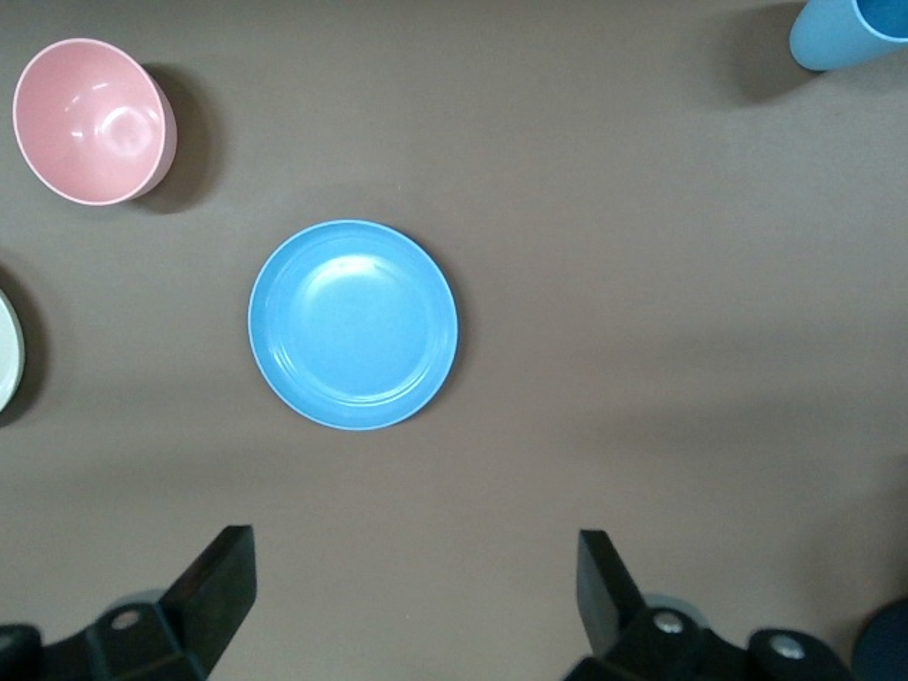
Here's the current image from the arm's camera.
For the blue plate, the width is 201 mm.
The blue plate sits 530 mm from the camera.
